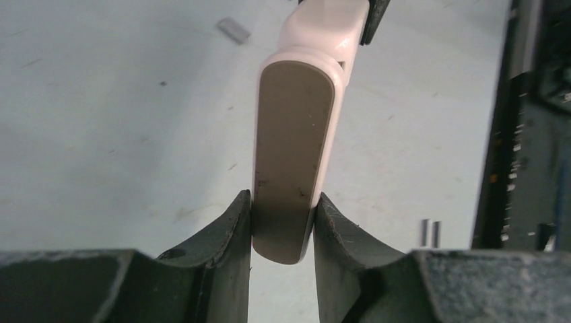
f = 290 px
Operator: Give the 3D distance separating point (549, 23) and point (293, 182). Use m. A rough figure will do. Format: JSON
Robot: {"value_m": 0.44}
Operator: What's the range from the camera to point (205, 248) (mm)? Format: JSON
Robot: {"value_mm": 77}
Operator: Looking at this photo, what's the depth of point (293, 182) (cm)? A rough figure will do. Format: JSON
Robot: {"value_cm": 11}
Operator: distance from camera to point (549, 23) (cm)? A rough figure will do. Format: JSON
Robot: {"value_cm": 35}
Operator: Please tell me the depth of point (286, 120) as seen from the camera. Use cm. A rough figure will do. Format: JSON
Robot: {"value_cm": 10}
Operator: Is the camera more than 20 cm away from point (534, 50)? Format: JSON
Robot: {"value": true}
